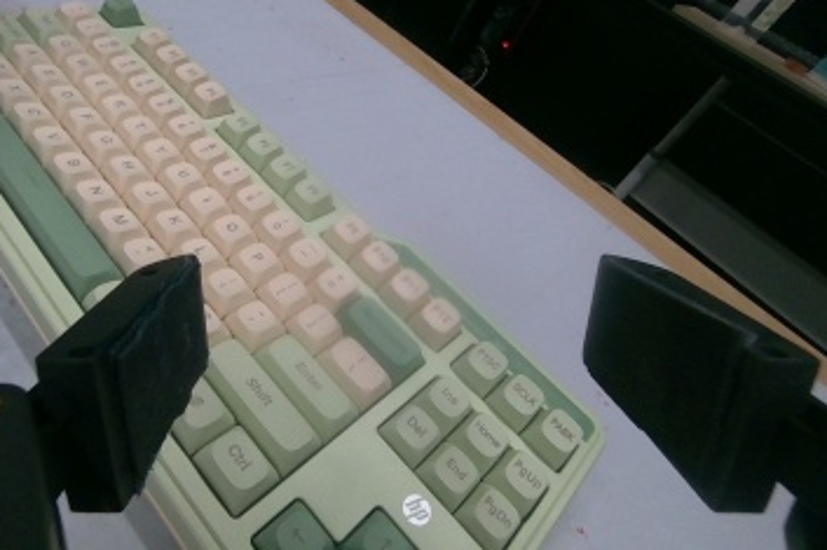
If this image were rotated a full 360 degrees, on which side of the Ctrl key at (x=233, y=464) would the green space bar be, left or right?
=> left
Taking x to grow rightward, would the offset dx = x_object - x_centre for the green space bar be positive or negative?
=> negative
